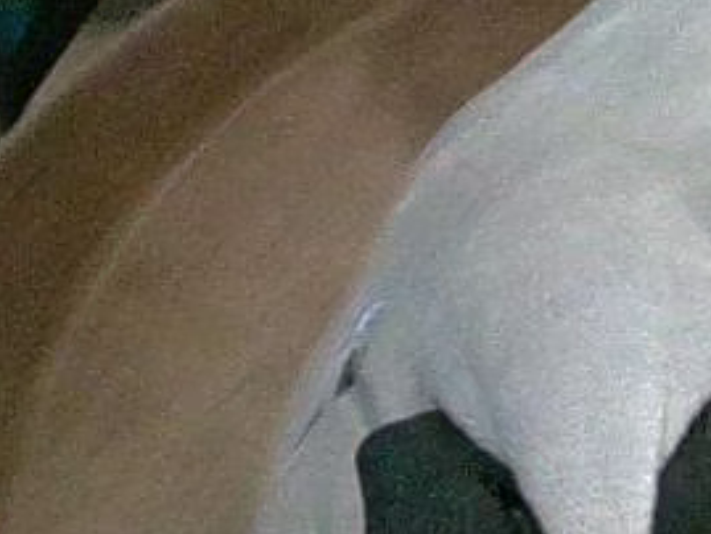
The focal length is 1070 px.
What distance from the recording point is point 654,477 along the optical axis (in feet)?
0.230

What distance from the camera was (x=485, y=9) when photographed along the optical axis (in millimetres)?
455

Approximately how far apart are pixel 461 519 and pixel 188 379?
334 mm

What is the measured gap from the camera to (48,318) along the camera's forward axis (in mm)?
403

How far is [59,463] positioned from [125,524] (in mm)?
32

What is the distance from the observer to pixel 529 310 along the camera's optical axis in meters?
0.082

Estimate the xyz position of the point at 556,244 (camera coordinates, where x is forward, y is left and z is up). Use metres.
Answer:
(0.089, -0.017, 0.002)

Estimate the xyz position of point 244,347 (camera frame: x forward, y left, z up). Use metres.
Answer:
(0.403, 0.040, -0.031)

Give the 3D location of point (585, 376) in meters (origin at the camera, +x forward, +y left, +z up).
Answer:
(0.075, -0.016, -0.008)

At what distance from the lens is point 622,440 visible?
0.071 metres

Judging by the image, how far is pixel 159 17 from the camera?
470 millimetres

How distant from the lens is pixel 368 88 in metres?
0.446

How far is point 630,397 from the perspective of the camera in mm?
73

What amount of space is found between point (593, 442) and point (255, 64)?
0.398 m

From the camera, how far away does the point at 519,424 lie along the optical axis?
75 mm

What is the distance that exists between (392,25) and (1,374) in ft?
0.676

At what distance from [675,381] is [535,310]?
0.012 metres

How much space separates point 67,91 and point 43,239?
0.070 m
